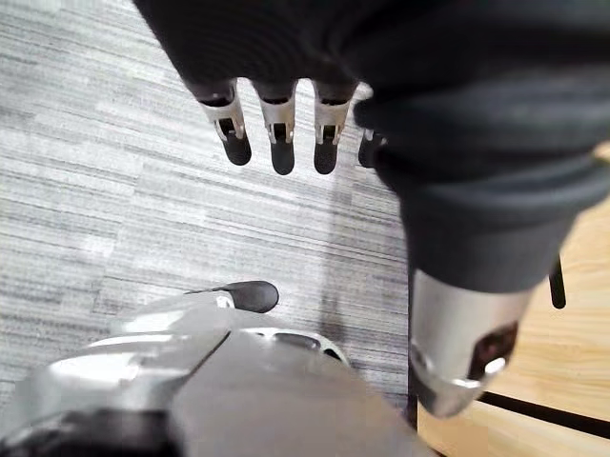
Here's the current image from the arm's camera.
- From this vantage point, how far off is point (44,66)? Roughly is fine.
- around 612 millimetres
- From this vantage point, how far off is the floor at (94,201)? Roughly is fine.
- around 568 millimetres
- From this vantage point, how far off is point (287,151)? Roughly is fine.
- around 176 millimetres
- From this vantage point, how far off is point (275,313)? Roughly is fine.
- around 600 millimetres
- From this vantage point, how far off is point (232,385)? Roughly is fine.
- around 123 millimetres
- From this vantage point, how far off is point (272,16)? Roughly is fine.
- around 63 millimetres
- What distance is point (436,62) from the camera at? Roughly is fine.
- around 47 millimetres
